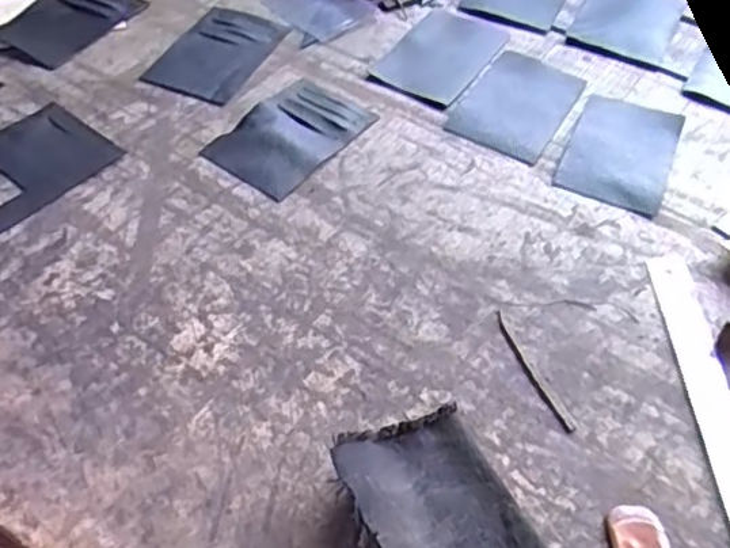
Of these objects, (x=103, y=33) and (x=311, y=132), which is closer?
(x=311, y=132)

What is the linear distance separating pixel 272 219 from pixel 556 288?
20.2cm

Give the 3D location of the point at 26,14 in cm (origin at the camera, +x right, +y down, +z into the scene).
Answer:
(-30.6, -23.5, 68.8)

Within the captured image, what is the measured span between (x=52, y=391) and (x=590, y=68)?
0.532 m

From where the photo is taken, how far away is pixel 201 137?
594 mm

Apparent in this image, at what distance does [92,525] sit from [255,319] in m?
0.152

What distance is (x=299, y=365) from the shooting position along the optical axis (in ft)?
1.496

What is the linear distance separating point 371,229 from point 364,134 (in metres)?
0.105

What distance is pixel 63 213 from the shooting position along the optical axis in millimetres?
524

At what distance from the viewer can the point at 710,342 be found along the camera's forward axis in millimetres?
491

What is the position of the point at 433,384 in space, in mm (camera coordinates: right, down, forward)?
(41, 66, 453)

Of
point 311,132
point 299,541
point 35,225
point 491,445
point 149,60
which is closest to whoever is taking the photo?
point 299,541

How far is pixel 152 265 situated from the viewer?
50.0cm

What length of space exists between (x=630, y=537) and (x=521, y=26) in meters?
0.506

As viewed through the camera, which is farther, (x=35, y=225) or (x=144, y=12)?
(x=144, y=12)

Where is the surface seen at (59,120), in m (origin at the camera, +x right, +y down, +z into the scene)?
(-0.238, -0.120, 0.593)

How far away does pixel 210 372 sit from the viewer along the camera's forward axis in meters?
0.448

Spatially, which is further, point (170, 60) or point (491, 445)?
point (170, 60)

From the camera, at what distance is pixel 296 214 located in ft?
1.779

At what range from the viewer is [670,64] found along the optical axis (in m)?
0.708

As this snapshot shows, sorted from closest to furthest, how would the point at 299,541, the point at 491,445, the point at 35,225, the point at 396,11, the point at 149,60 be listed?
the point at 299,541
the point at 491,445
the point at 35,225
the point at 149,60
the point at 396,11

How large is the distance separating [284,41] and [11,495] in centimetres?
45.3

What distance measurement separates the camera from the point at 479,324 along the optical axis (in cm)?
48.6
